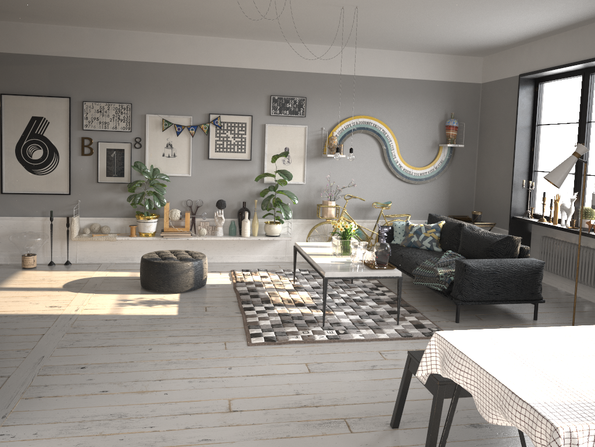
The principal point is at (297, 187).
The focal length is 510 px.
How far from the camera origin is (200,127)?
679cm

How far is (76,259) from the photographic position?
6654 mm

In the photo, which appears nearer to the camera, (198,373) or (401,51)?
(198,373)

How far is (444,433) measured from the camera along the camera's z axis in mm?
2290

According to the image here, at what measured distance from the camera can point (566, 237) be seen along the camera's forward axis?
615cm

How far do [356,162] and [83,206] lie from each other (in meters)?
3.70

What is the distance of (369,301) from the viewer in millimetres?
5352

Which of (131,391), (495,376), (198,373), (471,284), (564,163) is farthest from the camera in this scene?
(471,284)

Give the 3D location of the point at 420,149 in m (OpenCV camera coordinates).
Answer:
(1.79, -0.56, 7.44)

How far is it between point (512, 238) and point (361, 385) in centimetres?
249

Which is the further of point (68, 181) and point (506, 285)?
point (68, 181)

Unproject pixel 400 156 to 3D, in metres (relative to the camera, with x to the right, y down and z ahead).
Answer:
(1.47, -0.45, 7.35)

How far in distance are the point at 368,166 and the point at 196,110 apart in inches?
98.6

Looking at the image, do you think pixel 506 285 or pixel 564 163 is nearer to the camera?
pixel 564 163

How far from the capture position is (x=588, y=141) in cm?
577

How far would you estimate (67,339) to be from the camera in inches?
161

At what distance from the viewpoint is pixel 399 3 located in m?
4.94

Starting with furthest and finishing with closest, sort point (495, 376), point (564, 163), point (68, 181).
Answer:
point (68, 181), point (564, 163), point (495, 376)

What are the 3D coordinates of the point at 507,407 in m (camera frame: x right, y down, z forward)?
(0.71, 0.74, 1.73)

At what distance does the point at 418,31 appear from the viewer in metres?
6.07

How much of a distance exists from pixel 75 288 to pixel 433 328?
370cm

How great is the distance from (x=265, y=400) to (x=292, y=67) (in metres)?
4.80

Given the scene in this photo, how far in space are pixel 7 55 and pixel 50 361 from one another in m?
4.31
